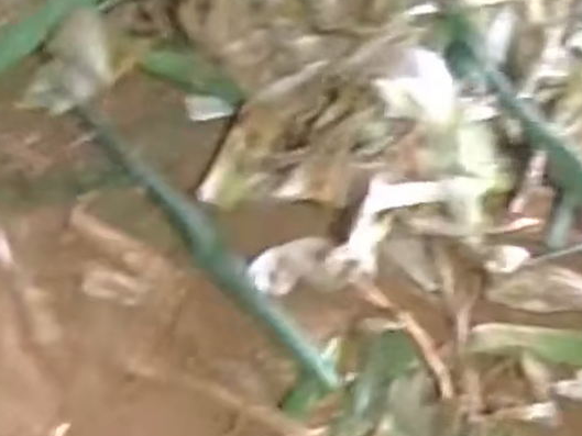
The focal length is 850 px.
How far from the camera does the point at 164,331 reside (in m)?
0.745

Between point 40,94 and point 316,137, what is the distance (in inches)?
10.63

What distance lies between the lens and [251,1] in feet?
2.671

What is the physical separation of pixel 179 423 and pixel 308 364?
12.0 centimetres

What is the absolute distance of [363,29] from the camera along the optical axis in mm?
825

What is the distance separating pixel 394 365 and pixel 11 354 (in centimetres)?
32.4

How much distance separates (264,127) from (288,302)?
0.596ft

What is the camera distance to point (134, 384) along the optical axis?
28.65 inches

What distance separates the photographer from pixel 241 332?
0.755m

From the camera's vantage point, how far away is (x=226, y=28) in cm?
84.5

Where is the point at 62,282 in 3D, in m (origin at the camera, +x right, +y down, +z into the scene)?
(-0.196, 0.057, 0.767)

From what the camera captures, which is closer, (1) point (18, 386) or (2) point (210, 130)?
(1) point (18, 386)

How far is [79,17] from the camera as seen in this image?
85.0cm

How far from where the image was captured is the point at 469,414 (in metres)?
0.699

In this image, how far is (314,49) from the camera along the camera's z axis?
82.3 cm

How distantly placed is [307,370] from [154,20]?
0.371m

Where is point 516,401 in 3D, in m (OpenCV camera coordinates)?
(0.192, 0.156, 0.705)

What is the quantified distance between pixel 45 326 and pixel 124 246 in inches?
3.73

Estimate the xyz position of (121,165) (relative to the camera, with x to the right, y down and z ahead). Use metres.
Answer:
(-0.153, -0.048, 0.810)
